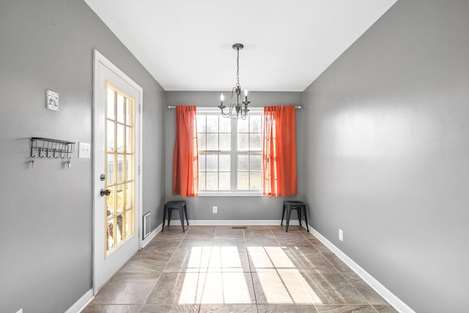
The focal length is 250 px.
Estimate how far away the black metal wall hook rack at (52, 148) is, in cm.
169.0
